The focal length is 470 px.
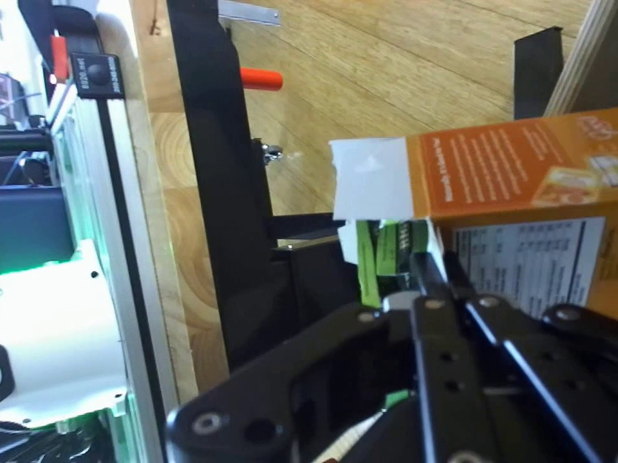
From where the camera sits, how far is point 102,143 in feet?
1.423

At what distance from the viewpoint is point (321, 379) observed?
10.3 centimetres

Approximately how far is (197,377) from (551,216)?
333 mm

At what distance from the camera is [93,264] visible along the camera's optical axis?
0.481m

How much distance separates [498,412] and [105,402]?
47.8cm

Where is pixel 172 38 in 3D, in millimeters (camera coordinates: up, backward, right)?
(158, -398, -111)

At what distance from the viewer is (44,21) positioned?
1.440 feet

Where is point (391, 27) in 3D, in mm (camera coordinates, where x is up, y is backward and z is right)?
(504, -1155, 205)

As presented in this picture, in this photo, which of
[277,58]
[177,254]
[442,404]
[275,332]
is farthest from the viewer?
[277,58]

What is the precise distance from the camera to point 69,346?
43.9cm

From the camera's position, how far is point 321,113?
1463 mm

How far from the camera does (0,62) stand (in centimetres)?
168.2

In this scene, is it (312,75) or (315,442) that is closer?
(315,442)

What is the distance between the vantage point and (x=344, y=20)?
1.299 metres

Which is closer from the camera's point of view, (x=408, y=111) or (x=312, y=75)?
(x=408, y=111)

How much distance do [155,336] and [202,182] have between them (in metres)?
0.153

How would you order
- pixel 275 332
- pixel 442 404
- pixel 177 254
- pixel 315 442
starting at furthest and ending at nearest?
1. pixel 275 332
2. pixel 177 254
3. pixel 315 442
4. pixel 442 404

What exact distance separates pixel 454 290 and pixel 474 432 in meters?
0.066

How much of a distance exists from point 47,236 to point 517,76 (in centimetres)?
74.9

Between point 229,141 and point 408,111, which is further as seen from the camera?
point 408,111

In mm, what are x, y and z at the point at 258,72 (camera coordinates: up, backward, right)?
(181, -545, -57)

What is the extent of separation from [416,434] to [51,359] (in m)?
0.433

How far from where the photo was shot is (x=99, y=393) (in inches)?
18.39
